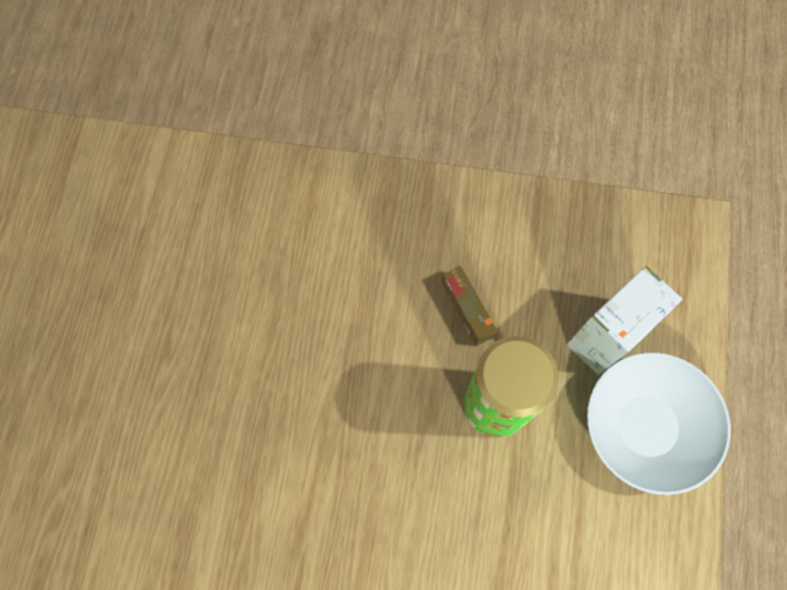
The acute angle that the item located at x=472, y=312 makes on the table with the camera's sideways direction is 63°.
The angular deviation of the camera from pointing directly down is 17°.
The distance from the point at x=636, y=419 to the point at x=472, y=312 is 15.7 cm.
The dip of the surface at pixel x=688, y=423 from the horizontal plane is 37°.
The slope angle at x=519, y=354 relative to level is 0°.
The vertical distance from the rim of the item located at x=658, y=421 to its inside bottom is 2.6 cm.
